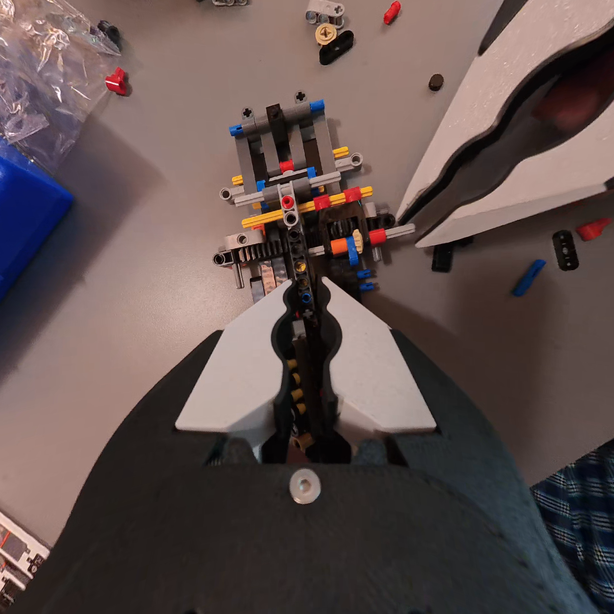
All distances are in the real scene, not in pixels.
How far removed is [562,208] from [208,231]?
0.214 meters

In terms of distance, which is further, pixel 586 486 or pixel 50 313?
pixel 586 486

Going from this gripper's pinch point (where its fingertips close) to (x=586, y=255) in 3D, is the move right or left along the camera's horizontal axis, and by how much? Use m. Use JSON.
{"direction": "right", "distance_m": 0.162}

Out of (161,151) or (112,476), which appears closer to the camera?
(112,476)

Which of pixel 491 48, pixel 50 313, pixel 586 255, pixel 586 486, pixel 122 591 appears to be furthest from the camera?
pixel 586 486

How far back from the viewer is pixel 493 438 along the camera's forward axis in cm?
6.1

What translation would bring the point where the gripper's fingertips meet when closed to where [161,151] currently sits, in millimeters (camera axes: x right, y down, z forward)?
(-95, -86, 16)

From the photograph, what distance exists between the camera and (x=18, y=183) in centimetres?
12.5

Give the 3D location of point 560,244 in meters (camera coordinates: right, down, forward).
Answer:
(0.145, -0.036, 0.147)

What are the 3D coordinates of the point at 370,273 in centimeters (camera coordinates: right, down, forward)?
(3.9, -2.1, 15.9)

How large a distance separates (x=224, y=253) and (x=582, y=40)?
0.157 metres

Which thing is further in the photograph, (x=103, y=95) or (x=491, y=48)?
(x=103, y=95)

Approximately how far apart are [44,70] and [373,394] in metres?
0.277

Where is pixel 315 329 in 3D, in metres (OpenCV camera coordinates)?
(0.005, 0.012, 0.140)

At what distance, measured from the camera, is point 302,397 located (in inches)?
5.37

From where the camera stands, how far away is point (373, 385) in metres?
0.074

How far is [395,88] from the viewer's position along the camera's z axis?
6.19 inches

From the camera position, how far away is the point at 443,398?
0.070 metres

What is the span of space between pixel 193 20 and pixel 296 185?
0.470 feet

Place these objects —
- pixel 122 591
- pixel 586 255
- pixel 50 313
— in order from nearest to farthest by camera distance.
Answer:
1. pixel 122 591
2. pixel 586 255
3. pixel 50 313

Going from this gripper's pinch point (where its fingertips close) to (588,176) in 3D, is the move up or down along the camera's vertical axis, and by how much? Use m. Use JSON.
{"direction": "up", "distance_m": 0.028}

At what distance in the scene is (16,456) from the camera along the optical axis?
176mm

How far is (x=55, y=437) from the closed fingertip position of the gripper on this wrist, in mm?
200

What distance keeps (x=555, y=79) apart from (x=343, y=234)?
107 mm

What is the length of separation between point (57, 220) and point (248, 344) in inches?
6.99

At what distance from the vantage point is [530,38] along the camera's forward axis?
8.5 cm

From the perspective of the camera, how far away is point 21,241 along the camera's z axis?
143 millimetres
